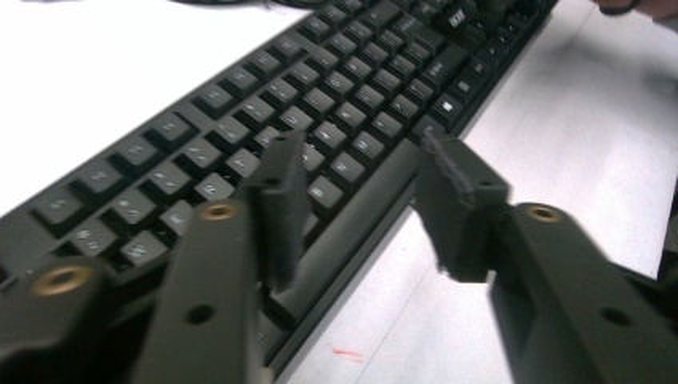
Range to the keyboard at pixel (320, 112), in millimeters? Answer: 189 mm
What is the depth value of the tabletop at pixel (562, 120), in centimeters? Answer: 24.8 cm
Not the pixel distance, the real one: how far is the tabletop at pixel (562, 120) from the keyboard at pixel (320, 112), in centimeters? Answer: 18.1 cm
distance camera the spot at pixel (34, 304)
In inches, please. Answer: 2.1 in
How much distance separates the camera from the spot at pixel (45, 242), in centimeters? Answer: 13.8 cm
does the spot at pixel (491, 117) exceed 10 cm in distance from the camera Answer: yes
